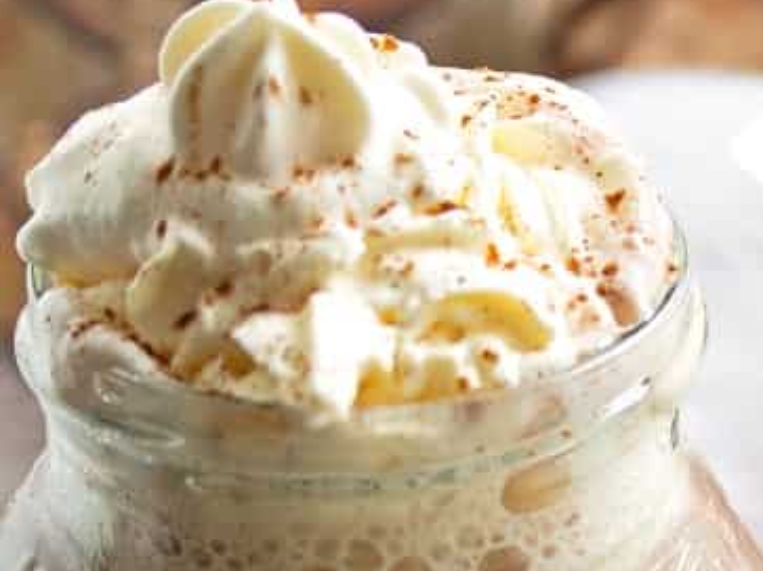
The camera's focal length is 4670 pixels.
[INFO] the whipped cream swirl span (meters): 0.057
